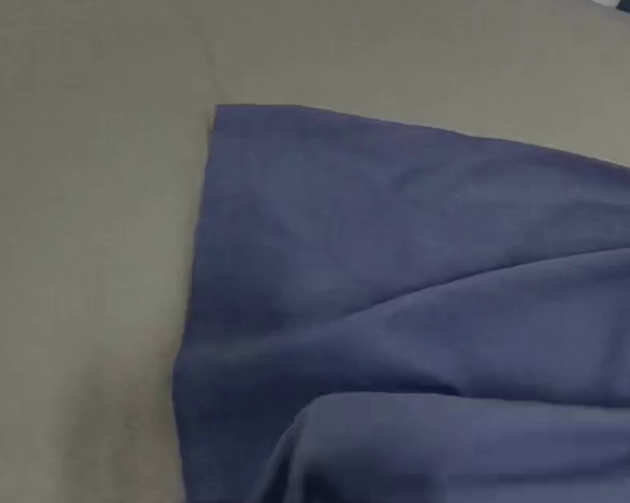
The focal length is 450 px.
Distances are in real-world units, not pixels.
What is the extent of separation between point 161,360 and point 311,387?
59 millimetres

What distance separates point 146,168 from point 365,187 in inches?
4.48

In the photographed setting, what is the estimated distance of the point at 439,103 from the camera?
0.309 m

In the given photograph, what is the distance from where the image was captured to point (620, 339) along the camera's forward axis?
0.611 feet

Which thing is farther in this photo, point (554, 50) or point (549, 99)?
point (554, 50)

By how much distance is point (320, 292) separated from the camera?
0.179m

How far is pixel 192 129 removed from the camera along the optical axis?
0.252m

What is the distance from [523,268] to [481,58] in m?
0.273

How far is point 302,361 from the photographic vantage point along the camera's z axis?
0.537ft

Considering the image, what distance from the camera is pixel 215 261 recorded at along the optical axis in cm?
18.6

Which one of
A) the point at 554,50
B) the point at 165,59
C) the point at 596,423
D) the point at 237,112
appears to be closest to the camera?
the point at 596,423

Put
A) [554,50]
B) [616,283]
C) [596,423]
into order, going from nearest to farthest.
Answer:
[596,423] < [616,283] < [554,50]

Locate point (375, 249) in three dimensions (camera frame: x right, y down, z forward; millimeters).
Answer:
(27, -1, 198)

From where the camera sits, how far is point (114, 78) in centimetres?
28.4

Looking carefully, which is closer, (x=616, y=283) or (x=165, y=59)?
(x=616, y=283)

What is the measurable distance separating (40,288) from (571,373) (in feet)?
0.777

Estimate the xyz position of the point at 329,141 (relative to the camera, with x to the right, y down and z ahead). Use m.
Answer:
(0.008, -0.060, 0.243)

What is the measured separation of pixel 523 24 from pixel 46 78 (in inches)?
20.64

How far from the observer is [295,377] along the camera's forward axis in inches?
6.33

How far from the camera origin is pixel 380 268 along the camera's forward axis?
0.190m

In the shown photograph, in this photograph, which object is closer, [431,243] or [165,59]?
[431,243]

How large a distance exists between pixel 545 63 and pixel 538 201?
0.942 ft

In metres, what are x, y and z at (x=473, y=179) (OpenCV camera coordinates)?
(0.081, -0.039, 0.224)
